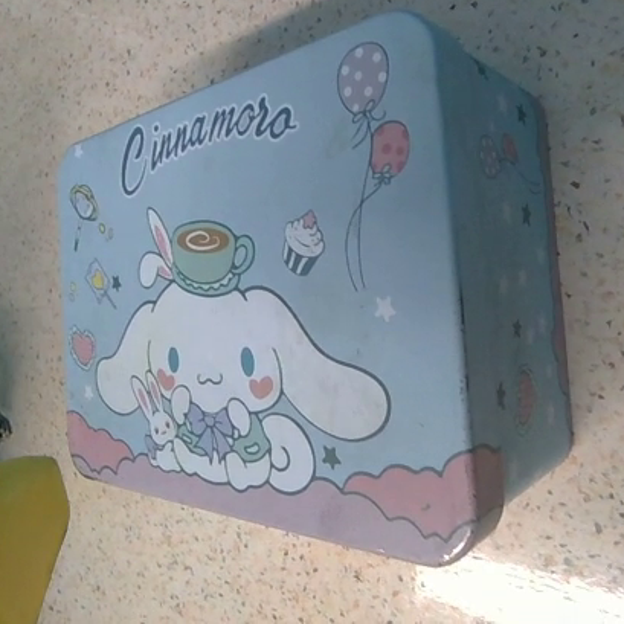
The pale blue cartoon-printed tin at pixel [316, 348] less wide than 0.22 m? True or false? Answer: true
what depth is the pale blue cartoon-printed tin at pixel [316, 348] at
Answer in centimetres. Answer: Close to 15.3 cm.
